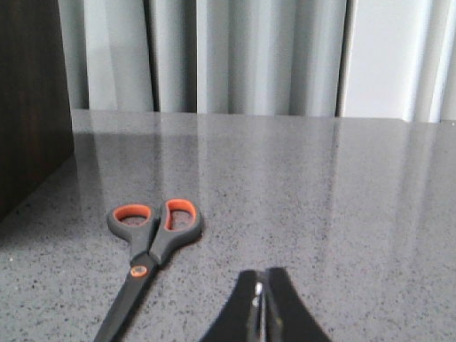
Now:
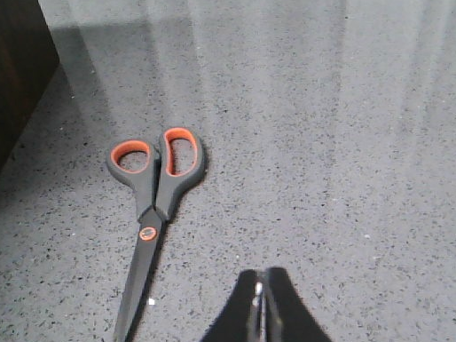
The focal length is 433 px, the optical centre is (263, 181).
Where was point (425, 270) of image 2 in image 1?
[415, 324]
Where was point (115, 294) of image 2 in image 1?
[96, 321]
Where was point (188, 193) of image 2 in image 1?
[182, 248]
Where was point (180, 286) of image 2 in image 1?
[164, 319]
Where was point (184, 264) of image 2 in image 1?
[170, 302]
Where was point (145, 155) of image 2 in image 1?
[144, 218]
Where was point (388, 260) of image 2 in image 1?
[378, 314]
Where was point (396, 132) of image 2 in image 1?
[383, 221]
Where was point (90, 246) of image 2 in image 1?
[77, 281]
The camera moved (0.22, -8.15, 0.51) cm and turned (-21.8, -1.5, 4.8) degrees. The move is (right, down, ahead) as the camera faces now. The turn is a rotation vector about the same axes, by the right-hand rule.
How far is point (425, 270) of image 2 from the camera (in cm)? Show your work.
In image 1: (415, 324)
Lens distortion: small
Without the rotation = (415, 324) rotated by (21.8, 1.5, -4.8) degrees = (425, 142)
Shift in y = 142 - 270 = -128 px
Pixels from centre = 142 - 181 = -39 px
Depth = (focal length * move down - pixels from centre * move ahead) / shift = (433 * (-8.15) - (-39) * 0.51) / (-128) = (-3528.95 - (-19.89)) / (-128) = -3509.06 / (-128) = 27.4 cm
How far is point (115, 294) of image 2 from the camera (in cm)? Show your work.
In image 1: (96, 321)
Lens distortion: small
Without the rotation = (96, 321) rotated by (21.8, 1.5, -4.8) degrees = (122, 163)
Shift in y = 163 - 294 = -131 px
Pixels from centre = 163 - 181 = -18 px
Depth = (focal length * move down - pixels from centre * move ahead) / shift = (433 * (-8.15) - (-18) * 0.51) / (-131) = (-3528.95 - (-9.18)) / (-131) = -3519.77 / (-131) = 26.9 cm
